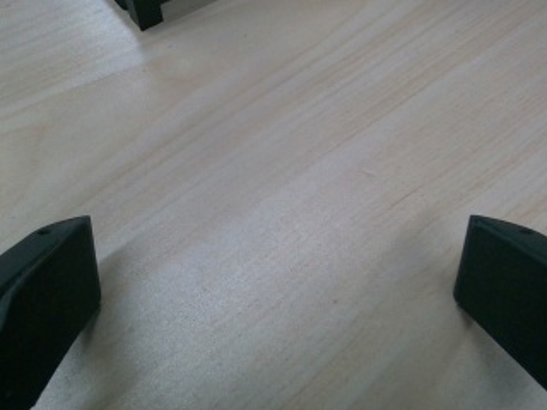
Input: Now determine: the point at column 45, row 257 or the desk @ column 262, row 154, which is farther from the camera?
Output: the desk @ column 262, row 154
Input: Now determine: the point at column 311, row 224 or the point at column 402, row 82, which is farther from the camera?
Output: the point at column 402, row 82
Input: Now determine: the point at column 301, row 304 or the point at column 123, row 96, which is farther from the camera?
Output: the point at column 123, row 96
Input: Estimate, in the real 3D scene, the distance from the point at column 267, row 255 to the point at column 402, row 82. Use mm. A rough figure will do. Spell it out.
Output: eighty-two millimetres
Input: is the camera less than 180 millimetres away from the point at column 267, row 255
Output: yes
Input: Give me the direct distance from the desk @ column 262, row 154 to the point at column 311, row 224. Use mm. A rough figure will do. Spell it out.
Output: twenty-eight millimetres
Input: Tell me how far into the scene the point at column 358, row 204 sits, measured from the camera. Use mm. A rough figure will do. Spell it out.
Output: one hundred fourteen millimetres
